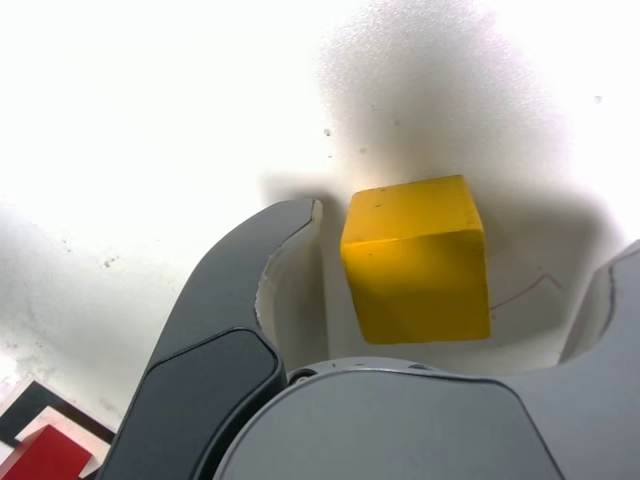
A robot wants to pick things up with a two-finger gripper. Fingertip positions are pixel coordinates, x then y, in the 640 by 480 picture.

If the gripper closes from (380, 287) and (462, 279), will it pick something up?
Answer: No

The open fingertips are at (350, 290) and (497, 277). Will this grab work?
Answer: Yes

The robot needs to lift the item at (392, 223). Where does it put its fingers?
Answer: [[331, 256], [506, 231]]

